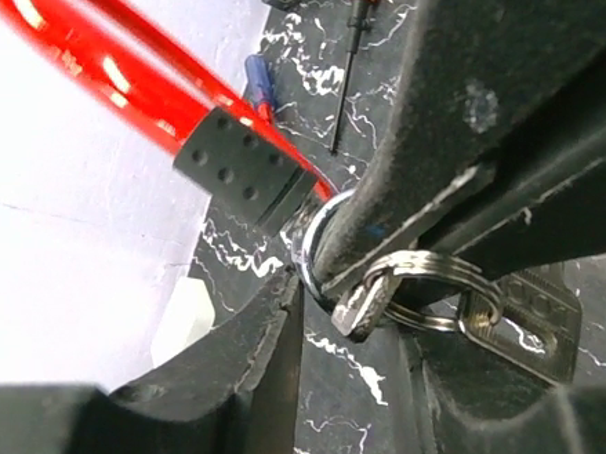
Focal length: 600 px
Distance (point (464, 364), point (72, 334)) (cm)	64.6
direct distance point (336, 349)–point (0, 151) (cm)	37.9
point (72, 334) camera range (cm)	66.5
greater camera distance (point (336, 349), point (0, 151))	point (0, 151)
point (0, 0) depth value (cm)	12.2
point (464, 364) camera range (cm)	8.5
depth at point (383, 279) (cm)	8.3
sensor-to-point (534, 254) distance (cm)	6.6
